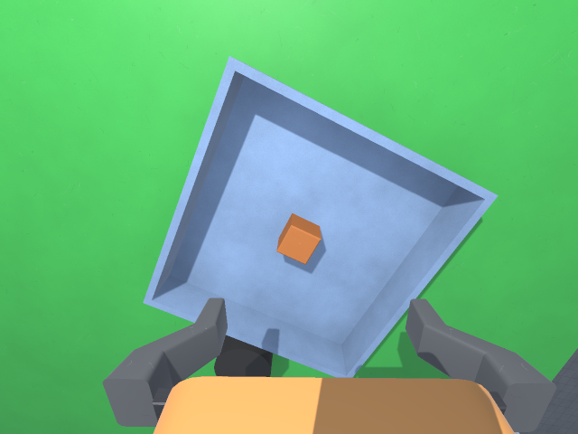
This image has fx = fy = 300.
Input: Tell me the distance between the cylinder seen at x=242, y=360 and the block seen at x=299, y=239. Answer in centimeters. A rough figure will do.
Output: 13 cm.
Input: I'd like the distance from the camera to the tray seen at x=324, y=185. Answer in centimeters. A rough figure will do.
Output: 23 cm.
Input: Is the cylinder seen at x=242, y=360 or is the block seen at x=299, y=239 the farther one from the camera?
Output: The cylinder.
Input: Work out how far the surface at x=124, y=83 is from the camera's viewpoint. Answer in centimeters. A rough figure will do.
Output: 21 cm.
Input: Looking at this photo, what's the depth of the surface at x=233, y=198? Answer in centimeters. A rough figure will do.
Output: 24 cm.
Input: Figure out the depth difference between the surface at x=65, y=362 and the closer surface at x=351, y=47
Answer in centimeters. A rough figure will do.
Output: 12 cm.
